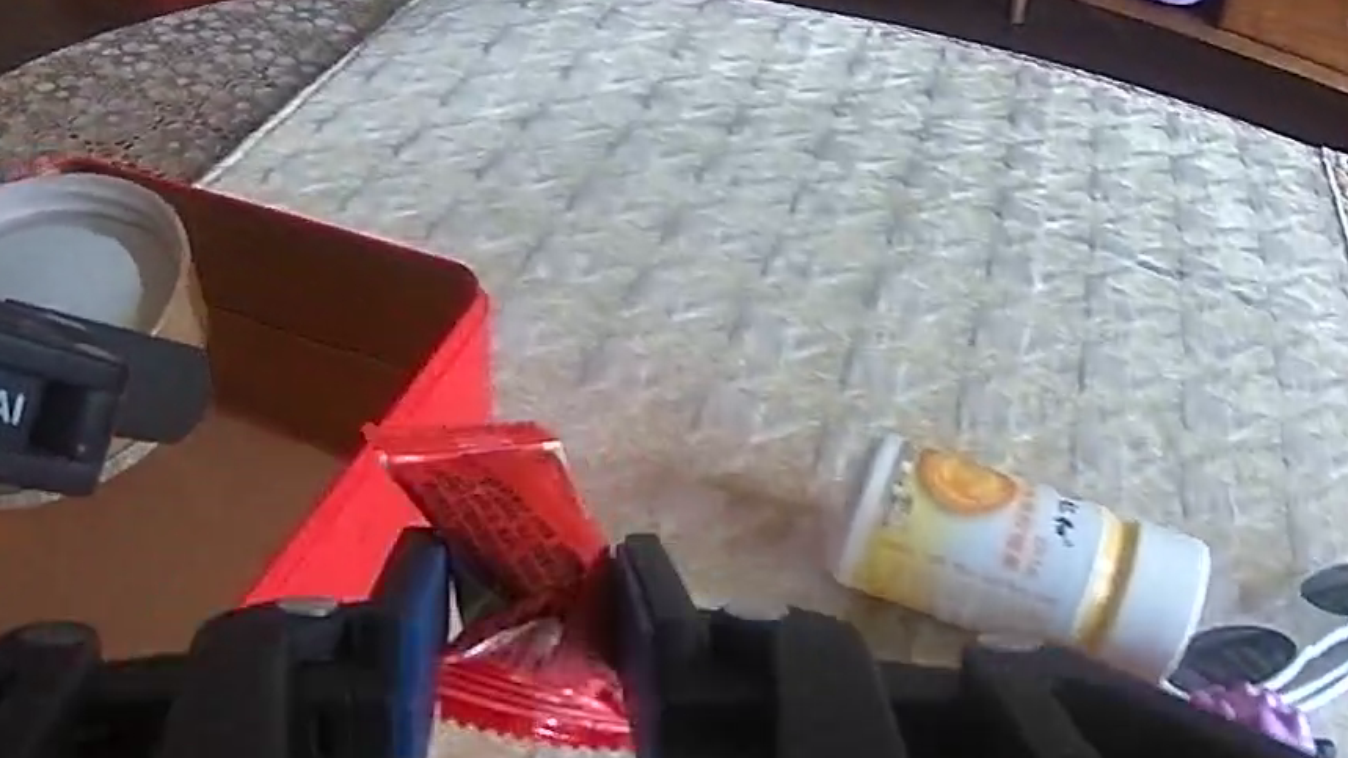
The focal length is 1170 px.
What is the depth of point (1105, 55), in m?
1.582
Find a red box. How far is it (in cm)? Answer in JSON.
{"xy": [338, 328], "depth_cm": 39.1}
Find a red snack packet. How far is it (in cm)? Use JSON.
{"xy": [495, 491], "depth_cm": 14.1}
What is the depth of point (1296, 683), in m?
0.281
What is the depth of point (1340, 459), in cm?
36.1
